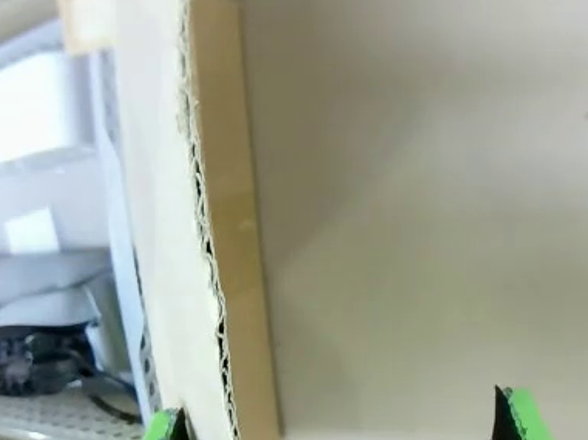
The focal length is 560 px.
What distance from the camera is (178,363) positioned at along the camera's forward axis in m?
0.130

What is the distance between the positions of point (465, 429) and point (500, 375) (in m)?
0.036

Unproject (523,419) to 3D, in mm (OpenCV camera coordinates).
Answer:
(52, 44, 114)

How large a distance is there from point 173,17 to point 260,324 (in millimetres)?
216

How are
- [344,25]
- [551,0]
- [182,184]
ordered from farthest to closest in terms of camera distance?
[344,25]
[551,0]
[182,184]

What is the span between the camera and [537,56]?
9.19 inches

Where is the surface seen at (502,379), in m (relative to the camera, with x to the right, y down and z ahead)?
(0.103, 0.077, 0.254)

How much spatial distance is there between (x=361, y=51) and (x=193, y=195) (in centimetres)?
18.5

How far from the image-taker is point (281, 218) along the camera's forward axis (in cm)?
29.1

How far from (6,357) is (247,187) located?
0.160 m

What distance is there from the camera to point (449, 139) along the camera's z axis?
0.254m

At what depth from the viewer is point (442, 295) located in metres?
0.263

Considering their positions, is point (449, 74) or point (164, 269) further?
point (449, 74)

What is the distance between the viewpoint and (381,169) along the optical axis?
26.8 centimetres

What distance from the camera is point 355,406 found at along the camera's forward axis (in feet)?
0.941

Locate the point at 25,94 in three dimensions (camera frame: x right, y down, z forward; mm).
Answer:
(-144, -70, 273)

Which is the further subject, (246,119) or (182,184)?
(246,119)

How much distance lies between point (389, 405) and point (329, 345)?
1.78 inches

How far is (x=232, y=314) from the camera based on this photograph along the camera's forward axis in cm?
27.9

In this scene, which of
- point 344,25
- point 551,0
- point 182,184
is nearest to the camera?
point 182,184

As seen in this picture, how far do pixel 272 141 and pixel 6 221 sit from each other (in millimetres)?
212

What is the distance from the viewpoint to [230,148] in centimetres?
28.1

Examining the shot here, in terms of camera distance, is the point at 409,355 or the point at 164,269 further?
the point at 409,355
